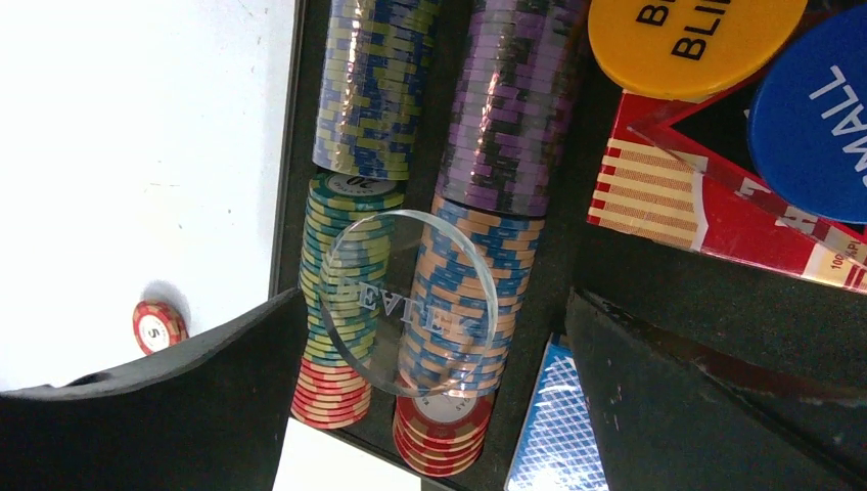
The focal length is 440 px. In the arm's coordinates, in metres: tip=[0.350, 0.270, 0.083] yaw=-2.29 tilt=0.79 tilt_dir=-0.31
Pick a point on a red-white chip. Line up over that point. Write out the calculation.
Red-white chip: pixel (157, 321)
Spot straight below the gripper: (435, 297)
Error right in the image ≈ -0.217 m
Error up in the image ≈ -0.054 m
Image right, in the arm's axes = (cos(yaw), sin(yaw)) = (cos(-2.29), sin(-2.29)) = (-0.659, -0.752)
Image up, in the arm's axes = (-sin(yaw), cos(yaw)) = (0.752, -0.659)
Move = error right · image right + error up · image up = -0.217 · (-0.659, -0.752) + (-0.054) · (0.752, -0.659) = (0.102, 0.199) m
Target = tip + move = (0.350, 0.270) + (0.102, 0.199) = (0.452, 0.469) m
Length of the move = √(0.102² + 0.199²) = 0.224 m
Lined up already (within 0.02 m)? 0.224 ≥ 0.02, so no
